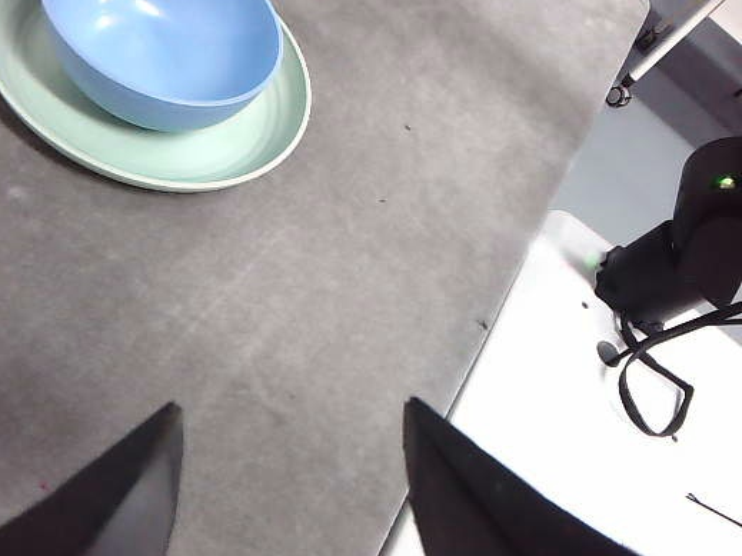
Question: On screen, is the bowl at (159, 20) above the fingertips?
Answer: yes

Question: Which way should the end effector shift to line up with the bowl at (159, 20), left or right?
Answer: left

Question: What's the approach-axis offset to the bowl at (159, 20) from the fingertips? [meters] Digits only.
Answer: 0.347

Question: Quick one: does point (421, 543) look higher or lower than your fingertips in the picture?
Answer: lower

